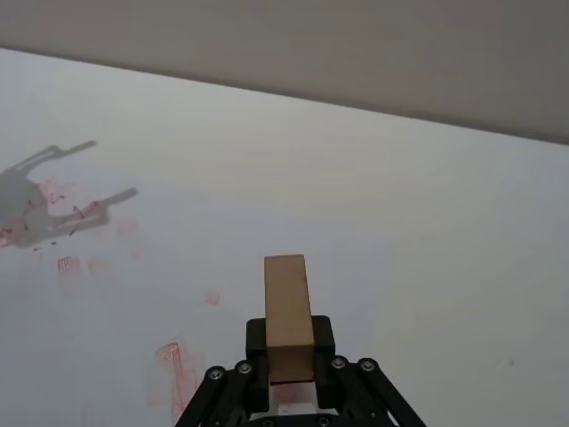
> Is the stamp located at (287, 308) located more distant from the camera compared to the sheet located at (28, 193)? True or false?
False.
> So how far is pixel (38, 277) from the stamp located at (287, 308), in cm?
18.8 cm.
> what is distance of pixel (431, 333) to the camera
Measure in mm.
233 mm.
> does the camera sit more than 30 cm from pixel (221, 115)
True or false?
True.
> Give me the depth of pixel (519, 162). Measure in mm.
338 mm.
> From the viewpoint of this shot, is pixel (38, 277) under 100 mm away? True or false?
False.
